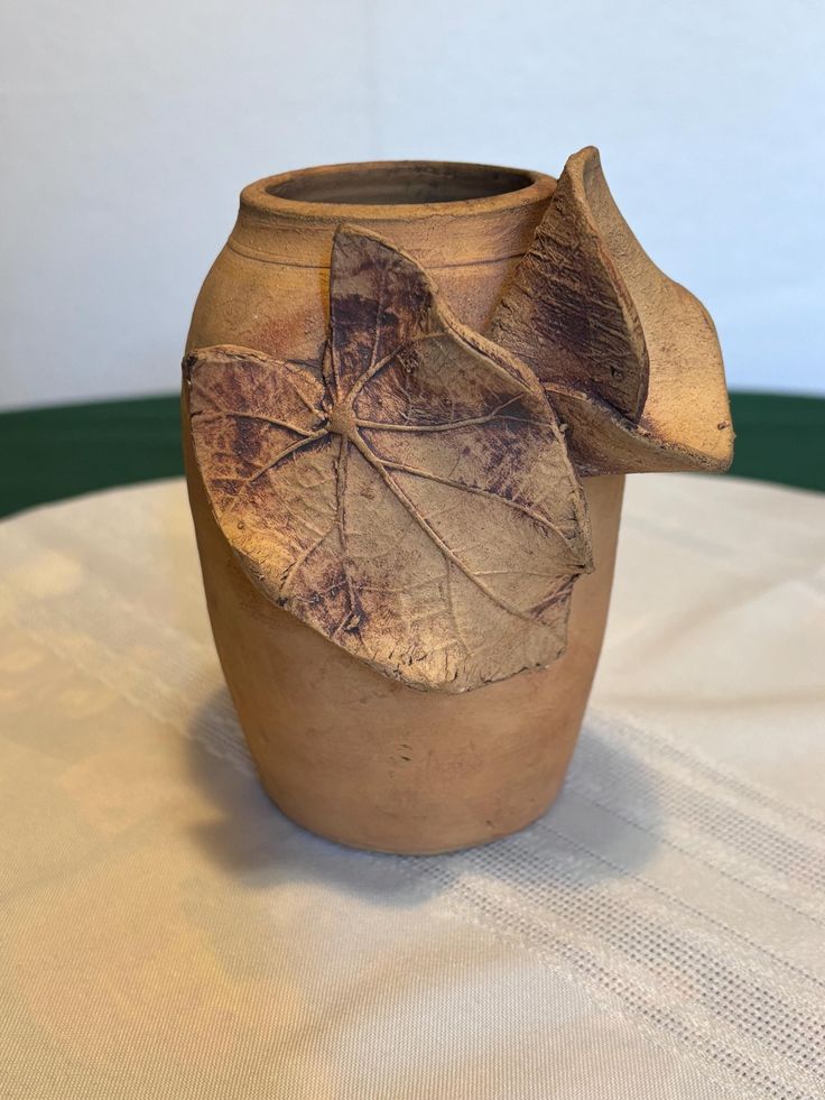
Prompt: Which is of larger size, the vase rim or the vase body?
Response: The vase body.

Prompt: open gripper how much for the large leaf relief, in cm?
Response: 11.5 centimeters.

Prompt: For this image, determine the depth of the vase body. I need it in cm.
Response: 52.6 centimeters.

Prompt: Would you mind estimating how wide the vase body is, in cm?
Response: 12.4 centimeters.

